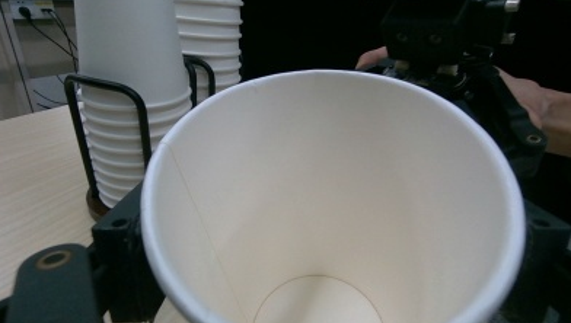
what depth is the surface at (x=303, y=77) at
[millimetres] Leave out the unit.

98

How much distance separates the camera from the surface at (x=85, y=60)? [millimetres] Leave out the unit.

227

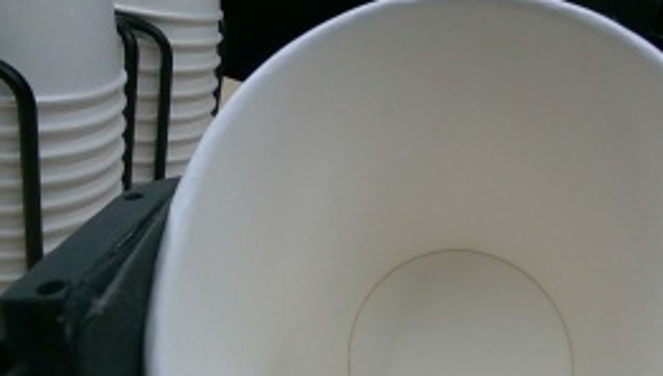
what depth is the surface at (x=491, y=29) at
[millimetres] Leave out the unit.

84

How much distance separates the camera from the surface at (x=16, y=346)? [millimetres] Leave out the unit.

66

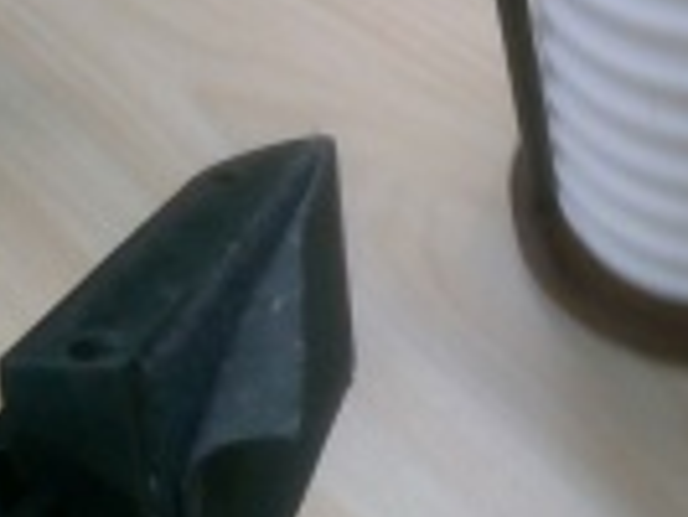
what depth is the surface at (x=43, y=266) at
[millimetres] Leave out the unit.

307

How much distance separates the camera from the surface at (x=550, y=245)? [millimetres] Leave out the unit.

260

